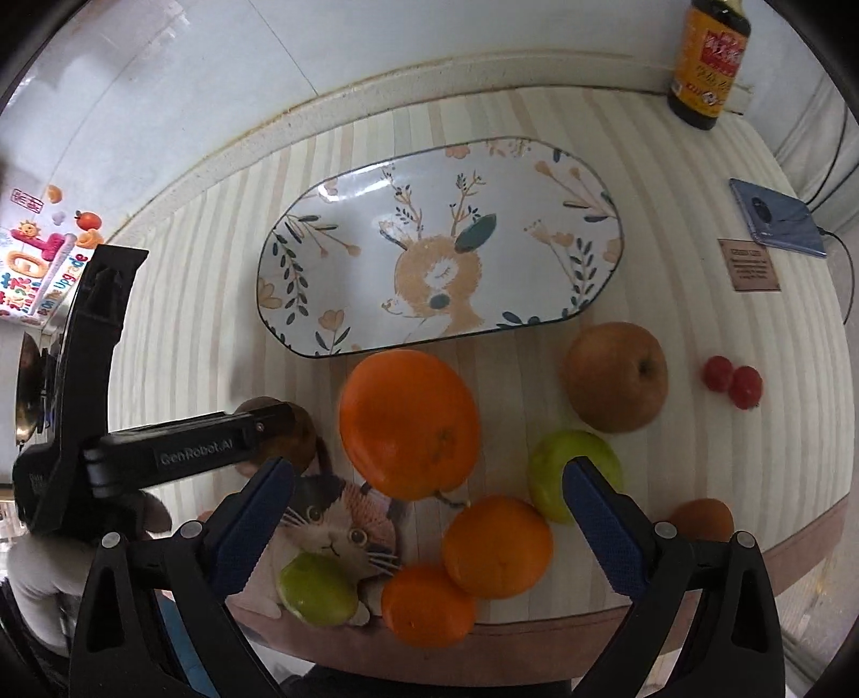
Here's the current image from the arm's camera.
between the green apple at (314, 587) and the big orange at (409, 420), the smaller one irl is the green apple.
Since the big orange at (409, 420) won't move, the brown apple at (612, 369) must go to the left in the image to meet it.
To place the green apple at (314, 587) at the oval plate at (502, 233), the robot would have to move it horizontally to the right in the image.
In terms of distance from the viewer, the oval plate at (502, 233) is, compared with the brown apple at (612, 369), farther.
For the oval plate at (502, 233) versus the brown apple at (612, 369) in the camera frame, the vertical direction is up.
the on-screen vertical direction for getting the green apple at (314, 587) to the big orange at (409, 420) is up
